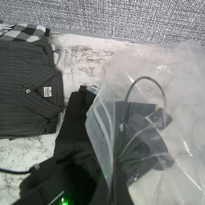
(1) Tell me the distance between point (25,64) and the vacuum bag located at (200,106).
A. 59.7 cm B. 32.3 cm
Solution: A
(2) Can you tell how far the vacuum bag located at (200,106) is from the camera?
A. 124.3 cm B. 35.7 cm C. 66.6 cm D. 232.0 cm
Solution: B
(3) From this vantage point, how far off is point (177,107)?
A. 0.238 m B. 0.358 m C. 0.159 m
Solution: B
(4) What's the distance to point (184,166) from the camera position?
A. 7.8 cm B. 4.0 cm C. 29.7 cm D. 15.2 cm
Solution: C
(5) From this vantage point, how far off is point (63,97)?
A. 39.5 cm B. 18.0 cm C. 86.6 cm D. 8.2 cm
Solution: A
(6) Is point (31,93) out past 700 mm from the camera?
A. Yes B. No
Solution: B
